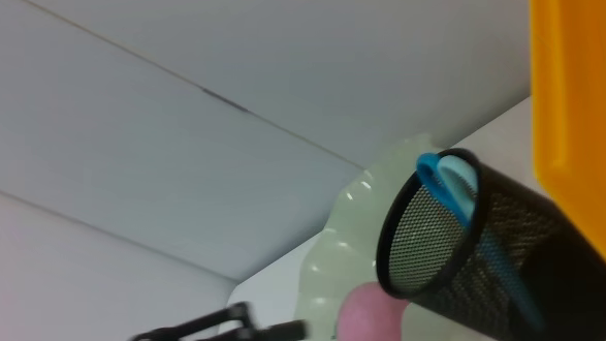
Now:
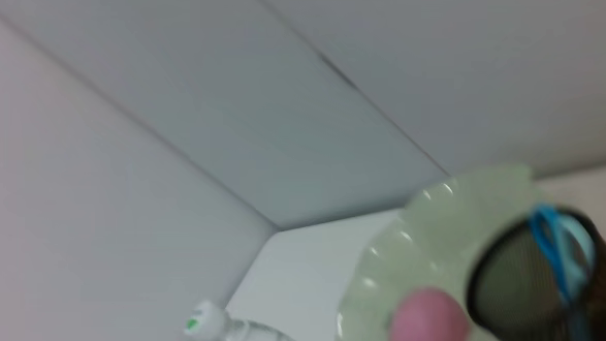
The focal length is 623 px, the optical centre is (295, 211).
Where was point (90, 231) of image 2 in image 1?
[39, 339]
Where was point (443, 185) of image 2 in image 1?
[359, 181]
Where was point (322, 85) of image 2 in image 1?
[216, 118]
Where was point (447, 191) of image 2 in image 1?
[364, 185]
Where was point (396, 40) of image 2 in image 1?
[263, 49]
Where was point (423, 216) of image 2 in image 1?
[349, 217]
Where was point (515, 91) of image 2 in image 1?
[391, 64]
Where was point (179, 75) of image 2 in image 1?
[81, 154]
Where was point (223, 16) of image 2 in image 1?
[96, 78]
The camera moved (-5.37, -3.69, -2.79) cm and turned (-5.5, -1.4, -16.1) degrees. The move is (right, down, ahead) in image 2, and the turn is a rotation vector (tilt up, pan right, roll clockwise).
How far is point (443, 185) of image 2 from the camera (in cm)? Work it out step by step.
Same point in image 1: (359, 181)
Lens distortion: small
Without the rotation = (359, 181) rotated by (5.5, 1.4, 16.1) degrees = (389, 143)
Parallax in x = 389 - 443 = -54 px
Pixels from centre = 389 - 295 = 94 px
Depth = (focal length · move right - pixels from centre · move ahead) / parallax = (623 · (-5.37) - 94 · (-2.79)) / (-54) = (-3345.51 - (-262.26)) / (-54) = -3083.25 / (-54) = 57.1 cm
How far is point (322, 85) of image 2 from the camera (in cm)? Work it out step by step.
Same point in image 1: (216, 118)
Lens distortion: small
Without the rotation = (216, 118) rotated by (5.5, 1.4, 16.1) degrees = (268, 40)
Parallax in x = 268 - 322 = -54 px
Pixels from centre = 268 - 295 = -27 px
Depth = (focal length · move right - pixels from centre · move ahead) / parallax = (623 · (-5.37) - (-27) · (-2.79)) / (-54) = (-3345.51 - 75.33) / (-54) = -3420.84 / (-54) = 63.3 cm
